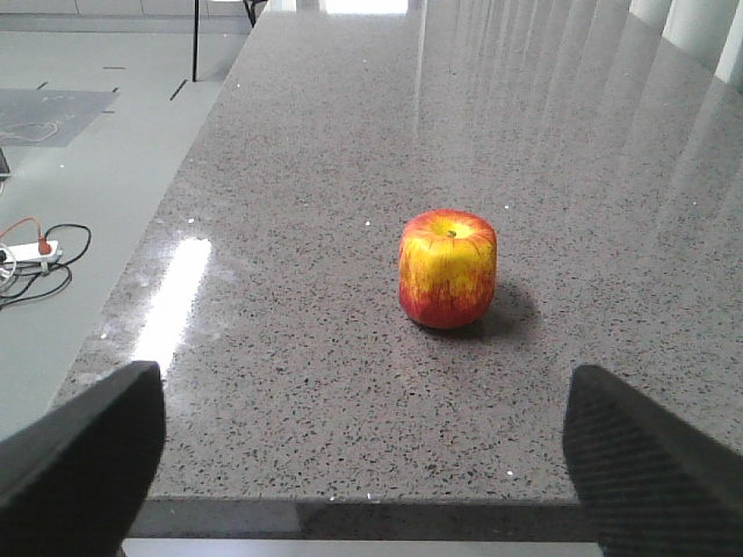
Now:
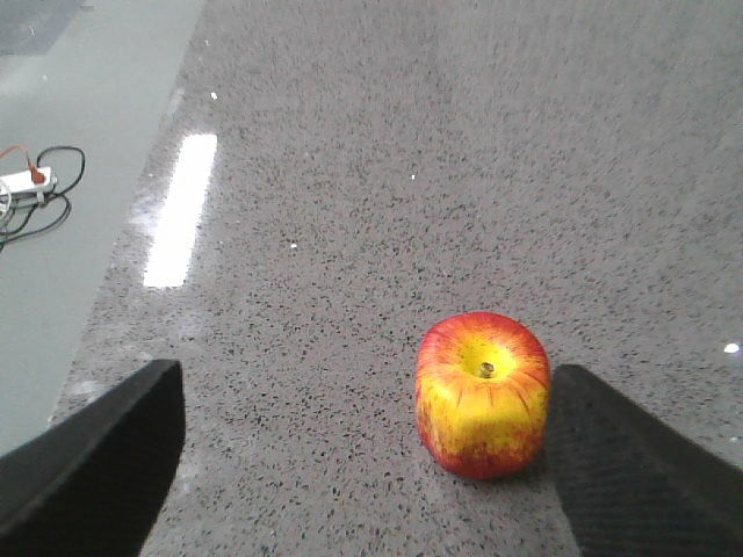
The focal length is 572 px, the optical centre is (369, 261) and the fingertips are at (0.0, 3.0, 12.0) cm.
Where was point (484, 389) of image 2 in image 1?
[449, 240]
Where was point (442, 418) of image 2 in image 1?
[418, 260]
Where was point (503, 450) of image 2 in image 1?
[461, 292]
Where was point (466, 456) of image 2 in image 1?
[434, 295]
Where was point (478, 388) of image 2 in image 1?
[444, 239]
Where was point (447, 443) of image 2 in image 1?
[421, 282]
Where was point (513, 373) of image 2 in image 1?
[470, 235]
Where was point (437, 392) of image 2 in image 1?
[414, 243]
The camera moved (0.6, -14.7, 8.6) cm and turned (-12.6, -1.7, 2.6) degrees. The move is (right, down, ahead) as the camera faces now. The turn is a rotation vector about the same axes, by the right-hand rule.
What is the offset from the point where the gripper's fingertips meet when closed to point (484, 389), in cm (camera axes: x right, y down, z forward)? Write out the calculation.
Match in image 1: (449, 240)
Lens distortion: small
Without the rotation = (449, 240) rotated by (12.6, 1.7, -2.6) degrees = (465, 106)
Parallax in y = 106 - 389 = -283 px
Pixels from centre = 106 - 261 = -155 px
Depth = (focal length * move down - pixels from centre * move ahead) / parallax = (572 * (-14.7) - (-155) * 8.6) / (-283) = (-8408.4 - (-1333)) / (-283) = -7075.4 / (-283) = 25.0 cm
Right of the camera = (x - centre x) * depth / focal length = (484 - 369) * 25.0 / 572 = 5.0 cm
Down from the camera = (y - centre y) * depth / focal length = (389 - 261) * 25.0 / 572 = 5.6 cm
Offset = (right, down, depth) - fingertips = (5.0, 5.6, 25.0) - (0.0, 3.0, 12.0) = (5.0, 2.6, 13.0) cm
Between the fingers? no
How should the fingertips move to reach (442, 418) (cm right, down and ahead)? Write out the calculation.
Match in image 1: (418, 260)
Lens distortion: small
Without the rotation = (418, 260) rotated by (12.6, 1.7, -2.6) degrees = (434, 129)
Parallax in y = 129 - 418 = -289 px
Pixels from centre = 129 - 261 = -132 px
Depth = (focal length * move down - pixels from centre * move ahead) / parallax = (572 * (-14.7) - (-132) * 8.6) / (-289) = (-8408.4 - (-1135.2)) / (-289) = -7273.2 / (-289) = 25.2 cm
Right of the camera = (x - centre x) * depth / focal length = (442 - 369) * 25.2 / 572 = 3.2 cm
Down from the camera = (y - centre y) * depth / focal length = (418 - 261) * 25.2 / 572 = 6.9 cm
Offset = (right, down, depth) - fingertips = (3.2, 6.9, 25.2) - (0.0, 3.0, 12.0) = (3.2, 3.9, 13.2) cm
Between the fingers? no
